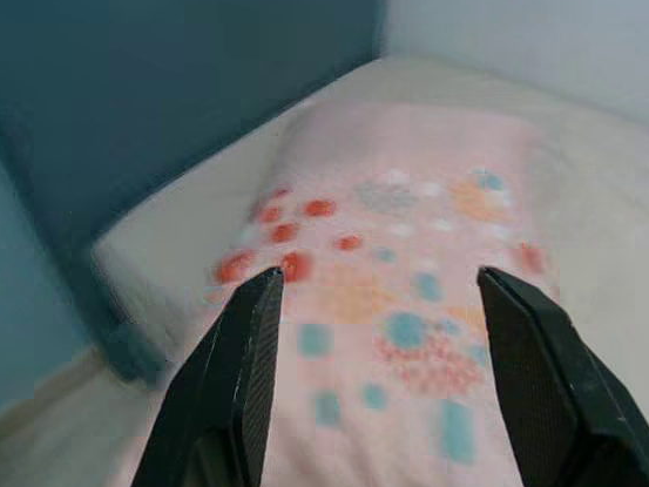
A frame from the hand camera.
The point at (353, 460) nearer to the lens than the point at (340, 214)?
Answer: yes
The point at (1, 380) nearer to the lens than the point at (331, 177)?
Answer: no
The point at (29, 459) nearer to the lens than the point at (345, 327)?
Answer: no
Give the depth of the point at (66, 276) relative to the camera. Tell me briefly.
Answer: 30.4 inches or so.
how far the point at (66, 276) from the point at (340, 214)
Tell me briefly.
Answer: They're about 21.3 inches apart.
Estimate, in the real 3D scene, the distance from the point at (331, 177) to the point at (1, 380). Tell me briefly.
Answer: About 28.9 inches.
